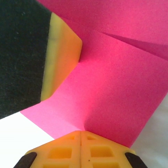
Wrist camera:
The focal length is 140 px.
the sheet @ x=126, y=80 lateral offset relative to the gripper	Right by 24 millimetres
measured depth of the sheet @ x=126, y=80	75 millimetres
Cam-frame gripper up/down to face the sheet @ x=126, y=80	Up
